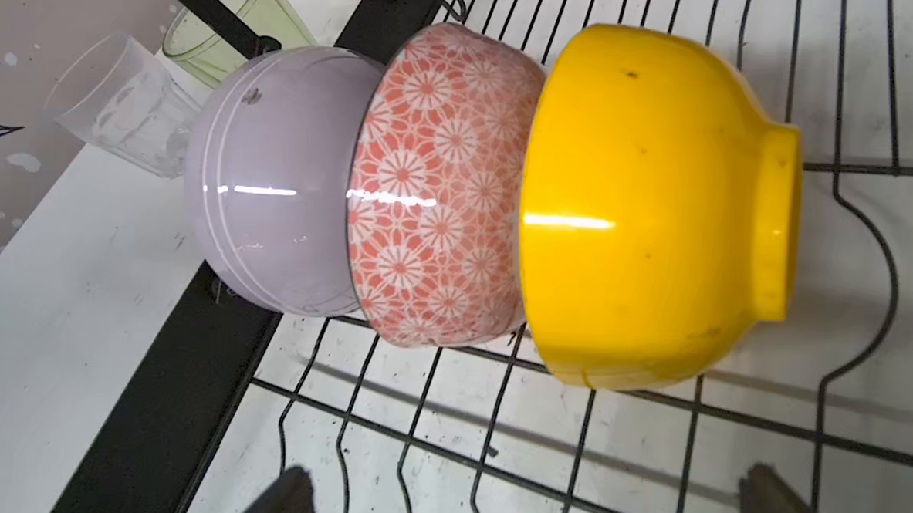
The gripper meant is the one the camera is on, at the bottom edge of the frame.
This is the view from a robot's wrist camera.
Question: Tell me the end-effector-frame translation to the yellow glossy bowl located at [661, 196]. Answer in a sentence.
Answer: The gripper should go 33 millimetres right, 32 millimetres up and 48 millimetres forward.

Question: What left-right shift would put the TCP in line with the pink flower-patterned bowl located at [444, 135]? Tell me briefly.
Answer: 22 millimetres left.

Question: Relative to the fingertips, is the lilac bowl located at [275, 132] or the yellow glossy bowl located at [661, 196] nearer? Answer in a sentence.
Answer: The yellow glossy bowl, it's closer.

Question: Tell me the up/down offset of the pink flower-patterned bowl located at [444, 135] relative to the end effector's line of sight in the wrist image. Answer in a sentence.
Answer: Shift 34 millimetres up to line up.

